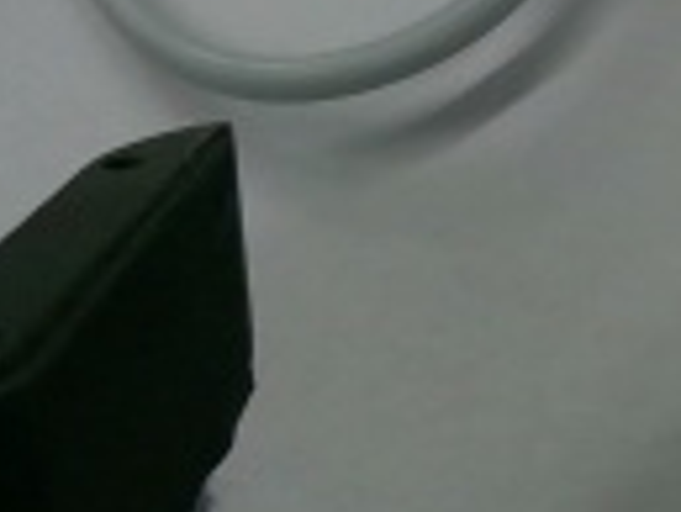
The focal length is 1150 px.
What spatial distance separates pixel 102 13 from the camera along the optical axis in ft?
0.700

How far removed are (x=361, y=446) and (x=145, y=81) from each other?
7.8 centimetres

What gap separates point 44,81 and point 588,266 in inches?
4.10

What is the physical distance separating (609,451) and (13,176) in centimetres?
11.1

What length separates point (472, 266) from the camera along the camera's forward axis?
168 mm

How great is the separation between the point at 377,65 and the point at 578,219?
37 mm

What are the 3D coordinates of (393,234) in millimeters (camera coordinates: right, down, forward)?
(8, -3, 175)

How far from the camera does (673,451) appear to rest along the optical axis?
0.483ft

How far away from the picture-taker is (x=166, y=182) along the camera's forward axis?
91 millimetres

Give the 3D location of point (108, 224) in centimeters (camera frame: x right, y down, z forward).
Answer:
(-1.6, -0.3, 8.6)

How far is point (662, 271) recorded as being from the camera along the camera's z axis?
0.157 metres

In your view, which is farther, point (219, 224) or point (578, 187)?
point (578, 187)

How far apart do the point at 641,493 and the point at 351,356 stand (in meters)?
0.046

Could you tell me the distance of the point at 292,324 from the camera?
175 mm

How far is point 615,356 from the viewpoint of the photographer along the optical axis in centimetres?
15.5

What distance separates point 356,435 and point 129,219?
84 mm

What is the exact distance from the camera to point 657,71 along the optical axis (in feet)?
0.558

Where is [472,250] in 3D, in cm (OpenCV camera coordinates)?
(2.0, -0.1, 16.9)

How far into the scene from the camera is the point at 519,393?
0.158 metres
